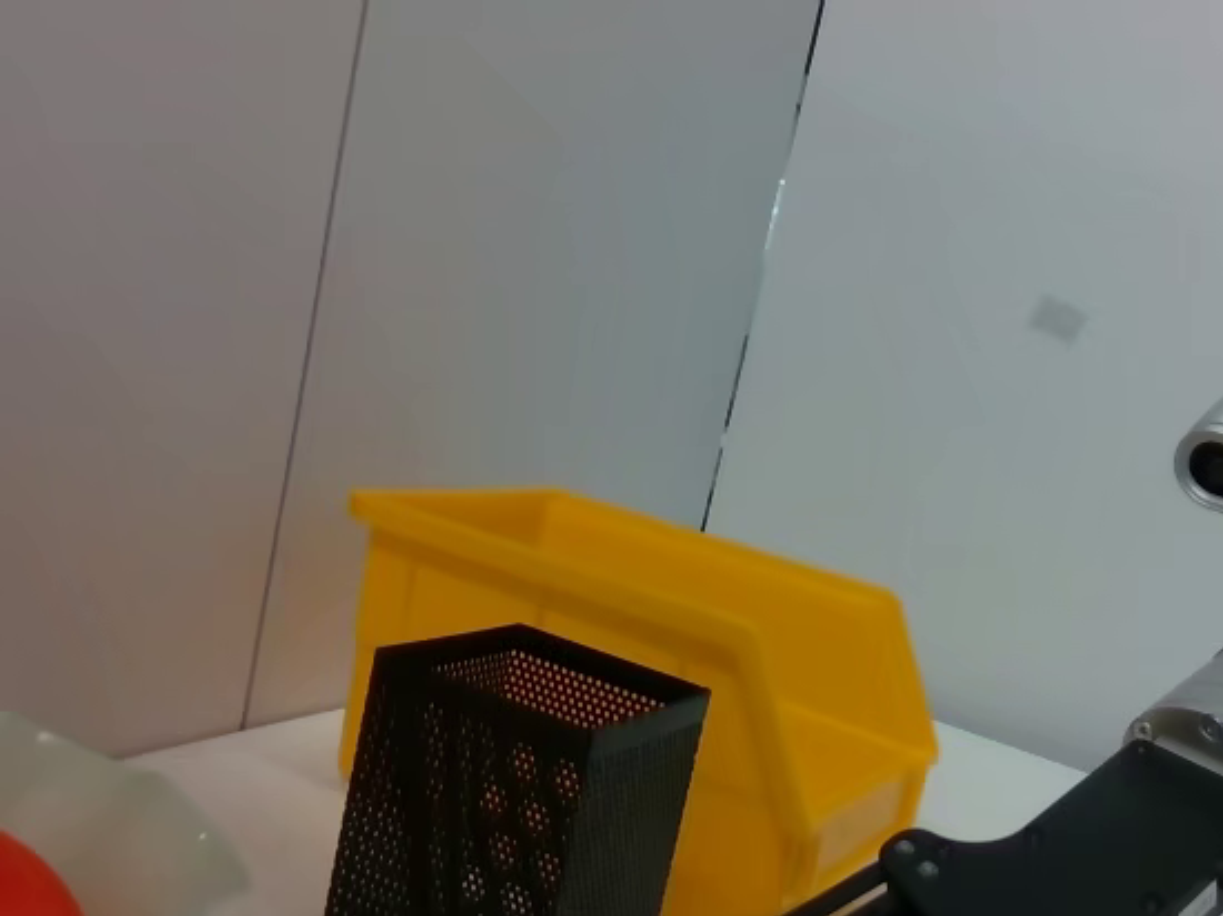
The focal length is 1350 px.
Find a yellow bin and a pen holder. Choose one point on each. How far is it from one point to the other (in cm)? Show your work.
Yellow bin: pixel (670, 645), depth ~ 46.7 cm
Pen holder: pixel (501, 845), depth ~ 35.3 cm
Offset in the image plane ~ 6.0 cm
Depth offset = 46.7 - 35.3 = 11.4 cm
Distance = sqrt(offset in the image plane**2 + depth offset**2) = sqrt(6.0**2 + 11.4**2) = 12.9 cm
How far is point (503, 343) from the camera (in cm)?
67.0
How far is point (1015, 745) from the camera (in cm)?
85.6
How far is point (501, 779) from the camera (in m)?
0.351
